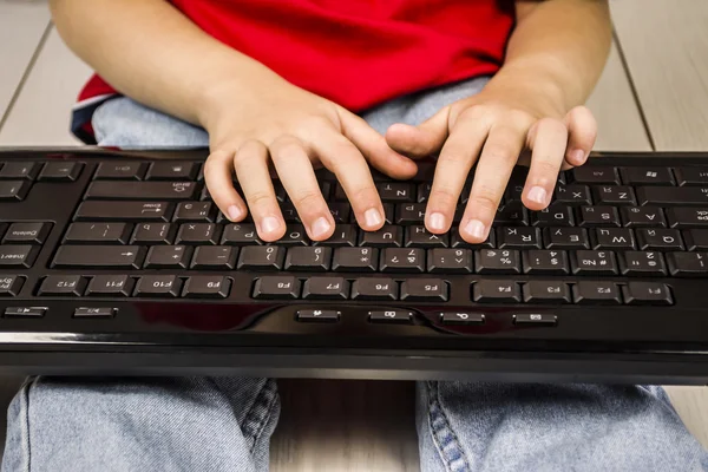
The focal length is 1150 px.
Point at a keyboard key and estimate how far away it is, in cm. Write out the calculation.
Location: (142, 190)
Opposite edges: (86, 190), (197, 190)
Span in the image = 197 - 86 = 111 px
Physical span ≈ 4.8 cm
Depth = focal length × physical span / span in the image = 1150 × 4.8 / 111 = 49.7 cm
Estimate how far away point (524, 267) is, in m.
0.45
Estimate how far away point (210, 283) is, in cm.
45.0
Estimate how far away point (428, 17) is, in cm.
62.0
